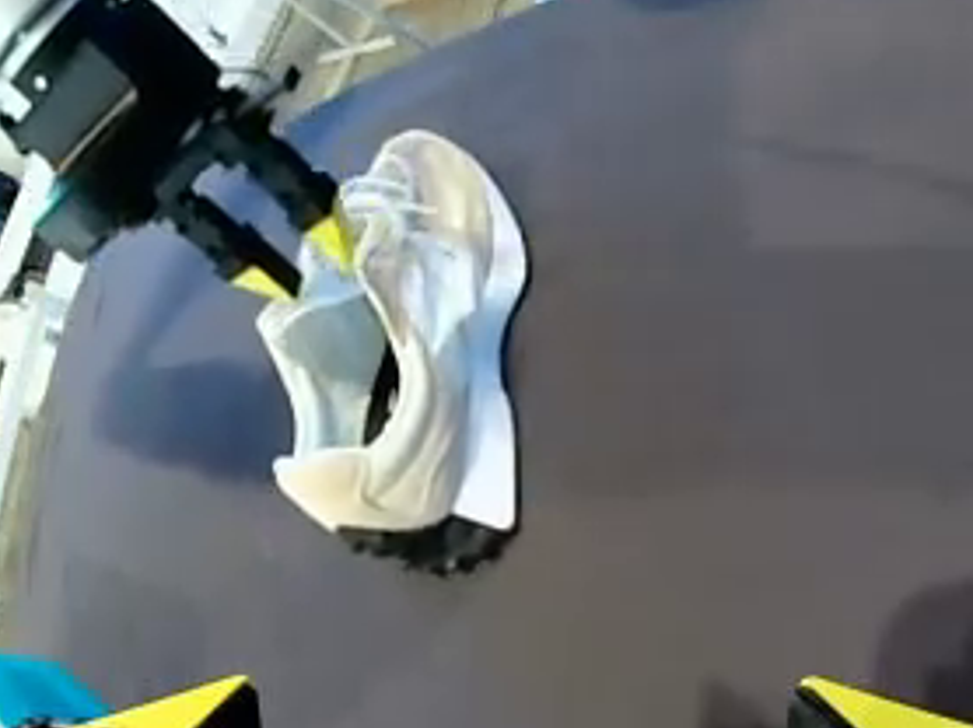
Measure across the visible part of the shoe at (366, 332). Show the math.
Actual span ≈ 13.4 cm
Endpoints: (264, 332), (502, 332)
Span in the image = 502 - 264 = 238 px
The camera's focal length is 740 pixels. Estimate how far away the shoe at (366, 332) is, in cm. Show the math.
Distance from the camera = focal length × actual span / span in the image = 740 × 13.4 / 238 = 41.7 cm
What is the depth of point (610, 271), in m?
0.413
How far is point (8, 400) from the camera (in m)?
1.333
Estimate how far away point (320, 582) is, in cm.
47.2
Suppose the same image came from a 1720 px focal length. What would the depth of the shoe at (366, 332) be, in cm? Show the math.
Distance from the camera = focal length × actual span / span in the image = 1720 × 13.4 / 238 = 96.8 cm
